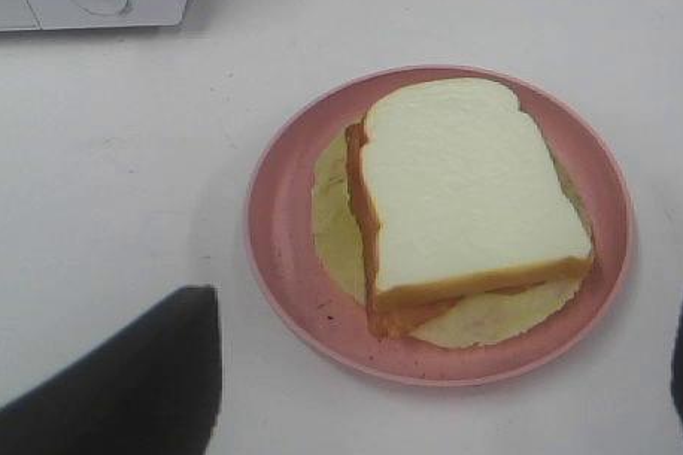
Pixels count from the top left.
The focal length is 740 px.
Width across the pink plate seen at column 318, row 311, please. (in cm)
I'd put it at 20.3 centimetres.
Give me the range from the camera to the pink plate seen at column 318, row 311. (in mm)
Depth: 380 millimetres.
